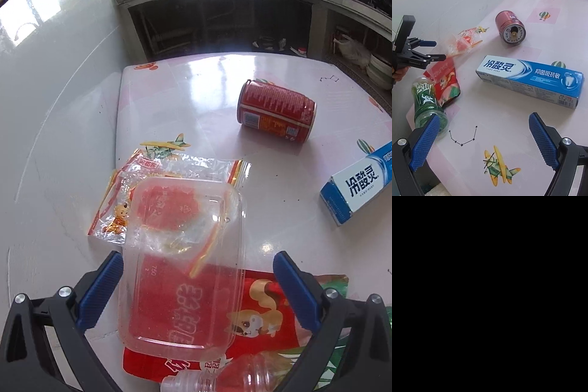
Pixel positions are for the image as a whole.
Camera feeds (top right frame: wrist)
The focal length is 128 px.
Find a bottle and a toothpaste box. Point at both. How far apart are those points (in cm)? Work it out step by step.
Bottle: at (427, 99), depth: about 25.4 cm
Toothpaste box: at (530, 81), depth: about 18.5 cm
Gap in the image plane: about 19.6 cm
Depth gap = 25.4 - 18.5 = 6.9 cm
Straight-line distance = sqrt(gap in the image plane^2 + depth gap^2) = sqrt(19.6^2 + 6.9^2) = 20.8 cm
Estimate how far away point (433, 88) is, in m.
0.311
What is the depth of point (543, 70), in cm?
18.2
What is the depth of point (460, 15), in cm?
46.1
